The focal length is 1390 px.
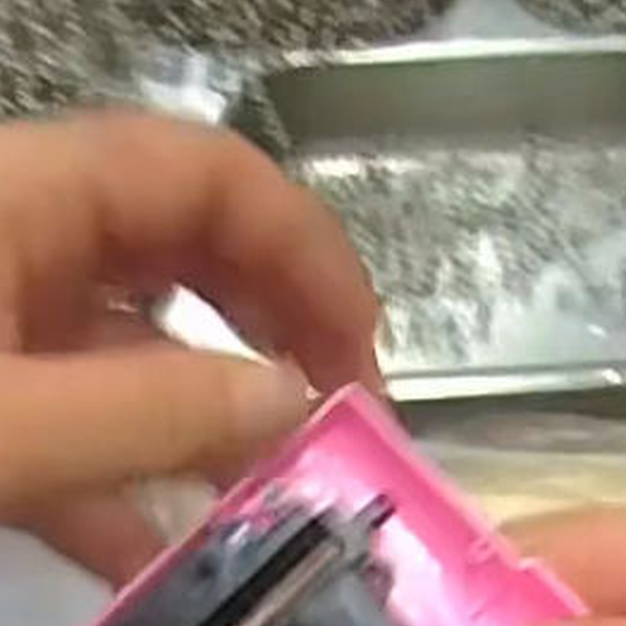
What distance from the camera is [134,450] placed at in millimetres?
208

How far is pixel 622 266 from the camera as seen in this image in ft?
1.341

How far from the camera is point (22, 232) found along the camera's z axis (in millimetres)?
210

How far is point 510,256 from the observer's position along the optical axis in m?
0.408

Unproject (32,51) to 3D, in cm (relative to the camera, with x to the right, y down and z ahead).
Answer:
(-7.5, -7.0, 37.9)

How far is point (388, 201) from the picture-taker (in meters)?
0.416

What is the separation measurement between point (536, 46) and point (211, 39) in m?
0.095

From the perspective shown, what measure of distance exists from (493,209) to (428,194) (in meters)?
0.020

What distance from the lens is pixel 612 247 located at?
0.411 meters

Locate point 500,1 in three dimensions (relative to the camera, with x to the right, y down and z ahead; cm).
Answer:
(5.5, -9.1, 41.6)

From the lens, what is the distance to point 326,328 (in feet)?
0.792

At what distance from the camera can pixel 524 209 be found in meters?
0.416

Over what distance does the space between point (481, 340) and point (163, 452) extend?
201mm

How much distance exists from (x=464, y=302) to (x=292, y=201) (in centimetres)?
17.7

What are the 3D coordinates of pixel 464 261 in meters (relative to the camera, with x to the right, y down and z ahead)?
(0.044, -0.015, 0.407)

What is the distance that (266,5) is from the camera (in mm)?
391
